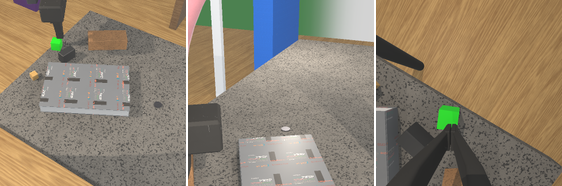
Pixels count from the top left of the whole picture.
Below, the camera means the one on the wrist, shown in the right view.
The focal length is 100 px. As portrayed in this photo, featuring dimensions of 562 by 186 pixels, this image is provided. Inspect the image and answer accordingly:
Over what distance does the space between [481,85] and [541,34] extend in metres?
0.695

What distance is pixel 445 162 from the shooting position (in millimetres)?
167

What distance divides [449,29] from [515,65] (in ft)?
2.292

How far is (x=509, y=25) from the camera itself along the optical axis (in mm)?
924

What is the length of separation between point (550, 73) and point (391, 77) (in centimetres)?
123.8

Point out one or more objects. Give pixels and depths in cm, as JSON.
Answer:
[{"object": "cube", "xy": [447, 116], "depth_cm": 13.2}]

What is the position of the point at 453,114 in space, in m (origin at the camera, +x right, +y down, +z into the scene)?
(-0.023, 0.030, 0.132)

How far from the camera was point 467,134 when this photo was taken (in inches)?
6.54

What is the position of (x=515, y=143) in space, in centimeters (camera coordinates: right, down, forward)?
(7.8, 8.6, 17.5)

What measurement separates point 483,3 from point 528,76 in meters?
0.776

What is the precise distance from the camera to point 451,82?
91.5 cm

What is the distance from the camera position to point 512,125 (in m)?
1.008

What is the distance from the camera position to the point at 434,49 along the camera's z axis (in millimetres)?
873

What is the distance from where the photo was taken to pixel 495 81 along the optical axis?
3.133ft

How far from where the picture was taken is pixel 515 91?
98.2cm
